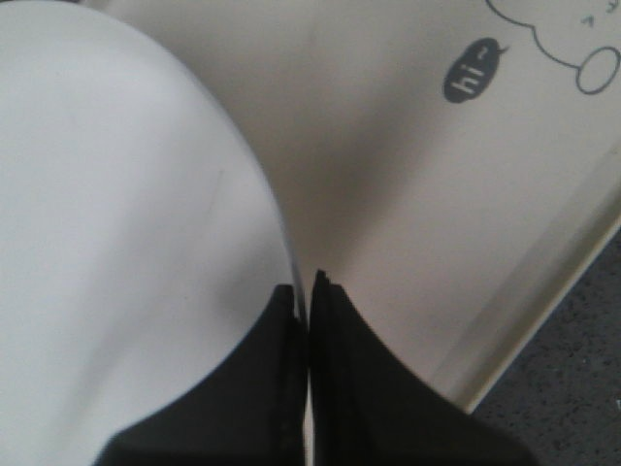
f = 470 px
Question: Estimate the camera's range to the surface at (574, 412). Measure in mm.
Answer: Close to 196 millimetres.

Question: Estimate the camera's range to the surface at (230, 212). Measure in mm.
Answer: Close to 170 millimetres.

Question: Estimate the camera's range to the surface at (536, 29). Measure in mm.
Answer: Close to 207 millimetres.

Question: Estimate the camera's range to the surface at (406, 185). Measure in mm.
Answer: Close to 213 millimetres.

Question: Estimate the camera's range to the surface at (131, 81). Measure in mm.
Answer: Close to 173 millimetres.

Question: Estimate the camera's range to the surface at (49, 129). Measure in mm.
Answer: Close to 184 millimetres.

